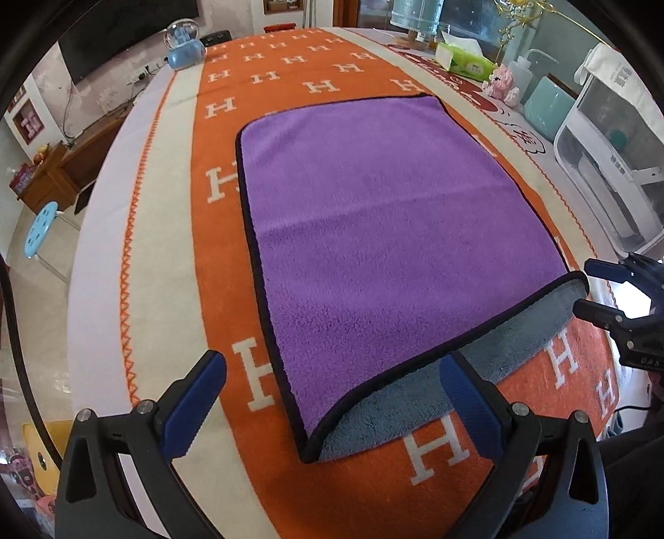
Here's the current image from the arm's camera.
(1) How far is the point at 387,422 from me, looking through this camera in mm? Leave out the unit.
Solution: 129
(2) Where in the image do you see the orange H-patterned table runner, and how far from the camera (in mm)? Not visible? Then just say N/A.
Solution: 316,87, 297 mm
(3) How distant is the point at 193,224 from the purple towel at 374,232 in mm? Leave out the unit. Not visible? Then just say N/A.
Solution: 150
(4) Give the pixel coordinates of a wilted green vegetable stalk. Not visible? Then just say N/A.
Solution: N/A
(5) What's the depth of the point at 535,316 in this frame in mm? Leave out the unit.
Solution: 156
